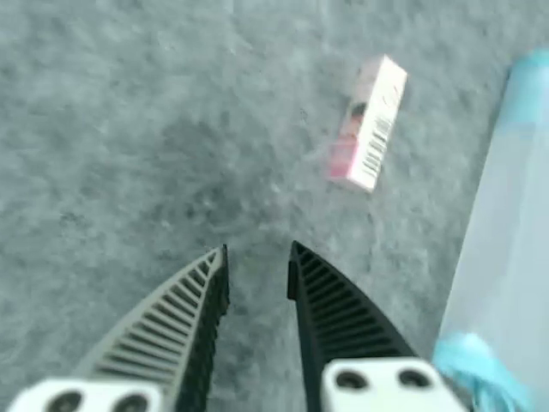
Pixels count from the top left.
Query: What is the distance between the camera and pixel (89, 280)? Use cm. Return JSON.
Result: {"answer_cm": 14.0}
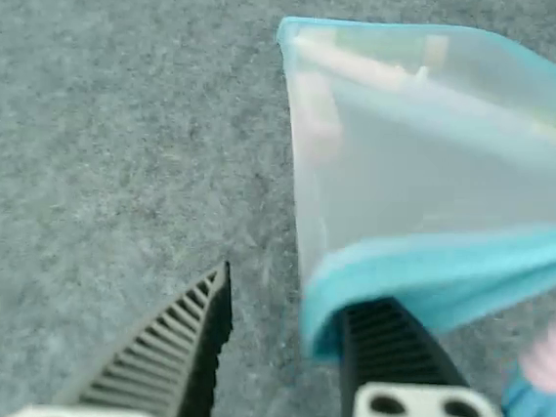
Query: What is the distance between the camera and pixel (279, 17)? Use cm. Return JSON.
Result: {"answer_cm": 25.8}
